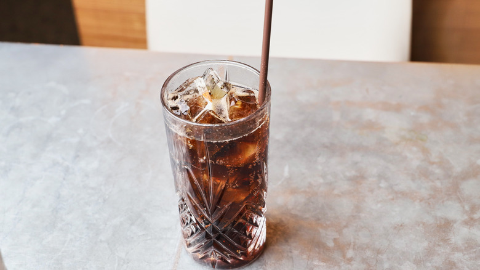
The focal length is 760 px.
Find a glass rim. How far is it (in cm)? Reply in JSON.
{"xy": [221, 124], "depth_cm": 50.0}
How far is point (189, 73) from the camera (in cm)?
55.4
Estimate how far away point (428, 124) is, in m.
0.704
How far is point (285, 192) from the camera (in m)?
0.641
